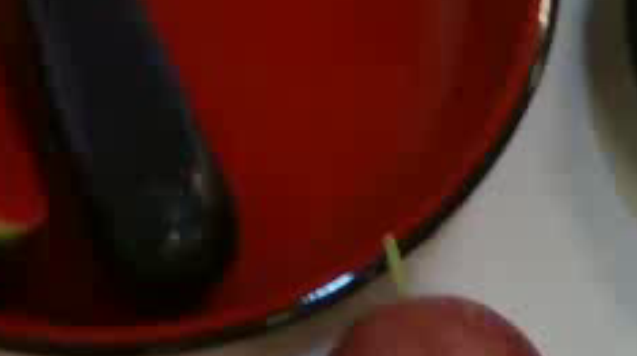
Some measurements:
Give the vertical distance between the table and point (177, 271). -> 3 cm
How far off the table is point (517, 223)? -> 0 cm
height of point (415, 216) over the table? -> 3 cm
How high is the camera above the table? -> 43 cm
